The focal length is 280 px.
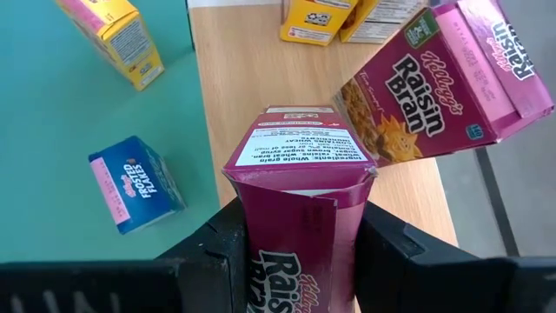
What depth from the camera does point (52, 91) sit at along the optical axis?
0.344 m

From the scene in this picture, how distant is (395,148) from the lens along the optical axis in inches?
7.82

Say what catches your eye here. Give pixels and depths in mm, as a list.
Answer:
- shelf (252,78): 233 mm
- pink box (299,209): 73 mm

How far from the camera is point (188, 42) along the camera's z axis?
1.263 ft

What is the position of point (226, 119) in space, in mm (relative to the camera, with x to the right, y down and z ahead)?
(-45, -26, 224)

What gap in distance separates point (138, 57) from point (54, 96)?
13.3 cm

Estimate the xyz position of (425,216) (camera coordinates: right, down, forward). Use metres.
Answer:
(0.116, 0.053, 0.238)

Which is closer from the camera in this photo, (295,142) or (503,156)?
(295,142)

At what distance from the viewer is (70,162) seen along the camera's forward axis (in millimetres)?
333

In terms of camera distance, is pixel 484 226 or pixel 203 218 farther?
pixel 484 226

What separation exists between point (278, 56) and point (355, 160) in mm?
183

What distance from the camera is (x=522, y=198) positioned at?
151.4cm

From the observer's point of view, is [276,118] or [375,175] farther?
[276,118]

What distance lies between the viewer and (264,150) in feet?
0.282

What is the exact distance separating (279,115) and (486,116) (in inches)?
3.68

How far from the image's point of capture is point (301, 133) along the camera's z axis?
9.9 cm

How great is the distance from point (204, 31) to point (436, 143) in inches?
7.53

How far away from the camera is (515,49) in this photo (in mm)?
133
